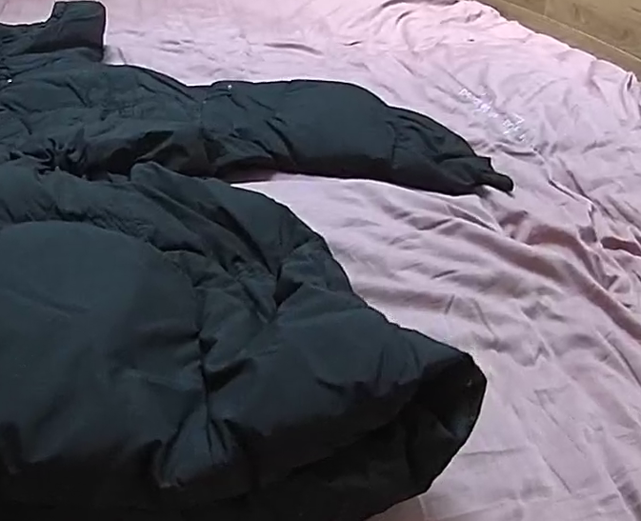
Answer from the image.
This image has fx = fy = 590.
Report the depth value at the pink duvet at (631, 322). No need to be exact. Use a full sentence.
From the viewpoint of this photo, the pink duvet at (631, 322) is 45 cm away.
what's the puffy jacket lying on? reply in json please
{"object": "puffy jacket", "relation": "on", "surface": "wrinkled pink sheet"}
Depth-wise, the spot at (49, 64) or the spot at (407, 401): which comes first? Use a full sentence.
Out of the spot at (49, 64) and the spot at (407, 401), closest to the camera is the spot at (407, 401).
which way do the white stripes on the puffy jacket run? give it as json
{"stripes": false, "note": "the jacket has no white stripes, it's a plain dark colour"}
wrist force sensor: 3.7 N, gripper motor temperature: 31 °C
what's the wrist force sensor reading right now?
the wrist force sensor reads 3.7 N.
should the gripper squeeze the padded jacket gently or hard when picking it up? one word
gently
